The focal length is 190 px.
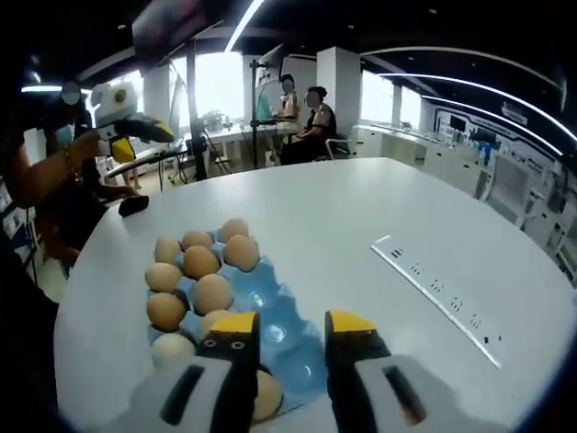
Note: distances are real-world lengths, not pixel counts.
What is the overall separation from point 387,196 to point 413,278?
0.273 metres

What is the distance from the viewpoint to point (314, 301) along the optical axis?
194mm

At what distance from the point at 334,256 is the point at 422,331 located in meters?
0.154

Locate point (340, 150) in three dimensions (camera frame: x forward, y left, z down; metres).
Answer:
(1.879, -0.537, -0.693)

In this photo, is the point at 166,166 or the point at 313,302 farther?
the point at 166,166

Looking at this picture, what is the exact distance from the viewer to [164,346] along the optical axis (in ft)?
0.314

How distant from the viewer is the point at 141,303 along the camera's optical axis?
0.172 m

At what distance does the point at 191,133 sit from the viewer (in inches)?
25.02

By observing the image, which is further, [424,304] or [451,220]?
[451,220]

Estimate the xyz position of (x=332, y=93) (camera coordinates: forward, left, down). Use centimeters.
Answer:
(330.5, -87.5, -253.5)

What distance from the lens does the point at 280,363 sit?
113 mm

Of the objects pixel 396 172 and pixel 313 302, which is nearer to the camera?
pixel 313 302

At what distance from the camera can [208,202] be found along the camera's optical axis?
16.10 inches

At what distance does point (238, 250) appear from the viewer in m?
0.201

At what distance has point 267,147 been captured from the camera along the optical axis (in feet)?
6.637

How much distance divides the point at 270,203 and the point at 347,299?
256 millimetres

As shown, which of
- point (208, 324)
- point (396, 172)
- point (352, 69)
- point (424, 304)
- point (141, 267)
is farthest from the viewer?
point (352, 69)

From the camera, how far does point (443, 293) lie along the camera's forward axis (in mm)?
178

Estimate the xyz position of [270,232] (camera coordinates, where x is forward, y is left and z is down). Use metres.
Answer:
(0.309, 0.029, 0.025)

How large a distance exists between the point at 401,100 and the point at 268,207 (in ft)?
21.715

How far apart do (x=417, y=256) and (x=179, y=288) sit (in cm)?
31.9

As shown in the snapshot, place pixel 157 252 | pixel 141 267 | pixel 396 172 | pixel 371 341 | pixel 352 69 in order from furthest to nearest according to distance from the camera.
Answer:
pixel 352 69 > pixel 396 172 > pixel 141 267 > pixel 157 252 > pixel 371 341

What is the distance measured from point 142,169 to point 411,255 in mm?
4722
